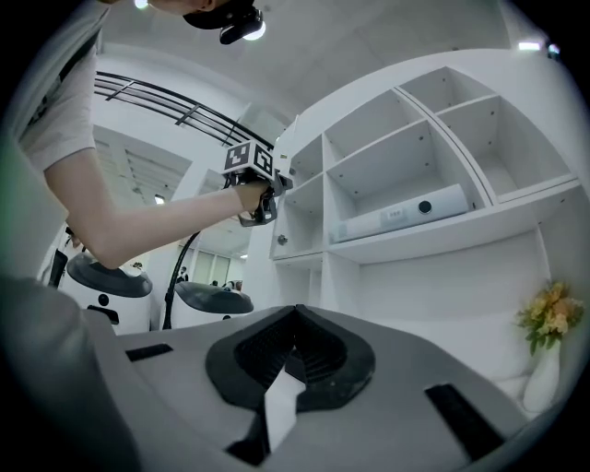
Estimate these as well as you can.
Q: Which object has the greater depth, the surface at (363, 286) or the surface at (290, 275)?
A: The surface at (290, 275) is the farther one.
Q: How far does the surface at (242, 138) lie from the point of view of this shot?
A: Depth: 86.8 in.
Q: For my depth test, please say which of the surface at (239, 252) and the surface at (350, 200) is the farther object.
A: The farther one is the surface at (239, 252).
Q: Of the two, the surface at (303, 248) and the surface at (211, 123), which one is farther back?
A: The surface at (211, 123), it's more distant.
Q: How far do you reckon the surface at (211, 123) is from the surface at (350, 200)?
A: Just about 106.9 in.
